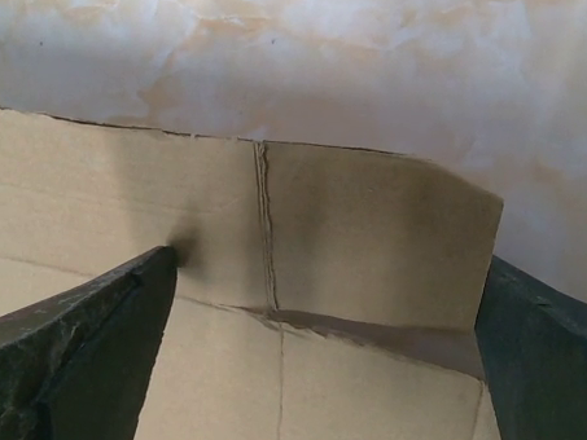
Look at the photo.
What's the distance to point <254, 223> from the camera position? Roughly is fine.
14 cm
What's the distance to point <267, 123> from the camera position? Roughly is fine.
18 cm
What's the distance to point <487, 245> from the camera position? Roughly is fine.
12 cm
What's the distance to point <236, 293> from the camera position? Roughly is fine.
15 cm
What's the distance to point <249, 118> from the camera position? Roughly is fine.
19 cm
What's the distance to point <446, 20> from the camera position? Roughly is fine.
15 cm
